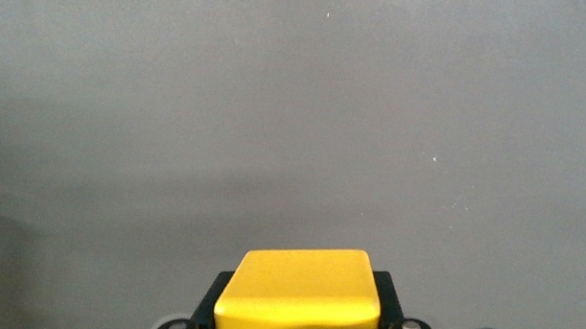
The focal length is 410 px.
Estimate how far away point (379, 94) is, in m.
0.53
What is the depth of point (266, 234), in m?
0.58
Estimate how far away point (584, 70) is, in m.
0.51
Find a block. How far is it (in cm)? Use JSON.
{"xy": [297, 325], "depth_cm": 11.4}
